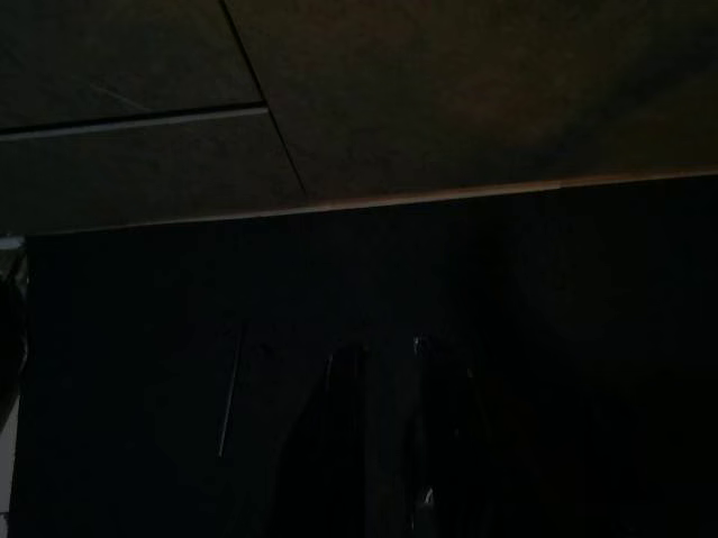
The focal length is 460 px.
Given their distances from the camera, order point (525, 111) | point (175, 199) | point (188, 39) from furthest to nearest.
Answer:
point (175, 199)
point (525, 111)
point (188, 39)

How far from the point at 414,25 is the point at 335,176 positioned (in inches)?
10.78

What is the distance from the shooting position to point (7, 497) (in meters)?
0.654

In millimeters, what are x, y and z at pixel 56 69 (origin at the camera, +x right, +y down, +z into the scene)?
(-207, -137, 313)

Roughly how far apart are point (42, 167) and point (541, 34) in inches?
18.52

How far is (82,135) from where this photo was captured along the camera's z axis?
40.0 cm

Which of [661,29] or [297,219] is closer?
[661,29]

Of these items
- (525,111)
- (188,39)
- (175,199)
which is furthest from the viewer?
(175,199)

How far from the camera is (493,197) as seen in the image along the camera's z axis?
0.725 meters

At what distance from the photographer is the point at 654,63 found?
1.206ft

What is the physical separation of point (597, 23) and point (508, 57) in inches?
2.43

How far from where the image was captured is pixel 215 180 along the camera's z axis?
1.779ft

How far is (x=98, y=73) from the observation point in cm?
32.1

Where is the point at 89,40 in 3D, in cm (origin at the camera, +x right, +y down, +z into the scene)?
(-17.2, -14.6, 29.1)

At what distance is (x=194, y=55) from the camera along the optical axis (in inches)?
12.42

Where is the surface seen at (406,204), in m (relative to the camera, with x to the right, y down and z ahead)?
(0.076, -0.101, 0.725)

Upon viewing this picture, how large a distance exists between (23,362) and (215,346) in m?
0.278

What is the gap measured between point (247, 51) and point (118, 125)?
0.494 ft

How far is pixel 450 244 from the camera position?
0.718 meters

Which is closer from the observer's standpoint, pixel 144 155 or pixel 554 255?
pixel 144 155

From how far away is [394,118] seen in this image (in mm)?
427

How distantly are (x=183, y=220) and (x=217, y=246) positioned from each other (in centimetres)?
6.6

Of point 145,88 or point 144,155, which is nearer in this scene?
point 145,88
